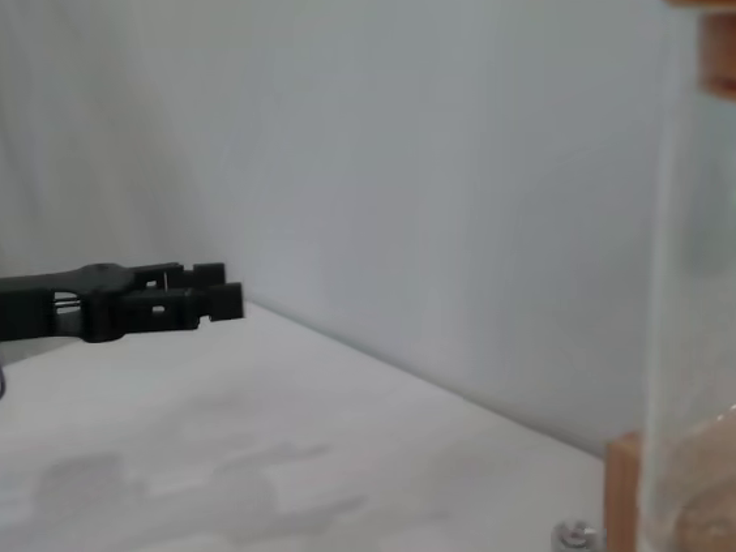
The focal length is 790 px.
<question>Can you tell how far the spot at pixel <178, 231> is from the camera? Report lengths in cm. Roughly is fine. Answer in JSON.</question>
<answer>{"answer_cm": 88}</answer>
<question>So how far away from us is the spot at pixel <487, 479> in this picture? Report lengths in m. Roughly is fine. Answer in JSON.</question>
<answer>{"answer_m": 0.51}</answer>
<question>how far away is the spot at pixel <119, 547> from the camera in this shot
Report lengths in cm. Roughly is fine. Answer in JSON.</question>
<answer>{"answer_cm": 47}</answer>
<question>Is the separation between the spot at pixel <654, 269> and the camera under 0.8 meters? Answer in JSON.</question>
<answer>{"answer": true}</answer>
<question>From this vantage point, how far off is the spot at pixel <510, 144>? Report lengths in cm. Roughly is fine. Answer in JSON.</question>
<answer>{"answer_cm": 50}</answer>
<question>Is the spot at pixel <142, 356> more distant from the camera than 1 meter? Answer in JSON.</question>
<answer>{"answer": false}</answer>
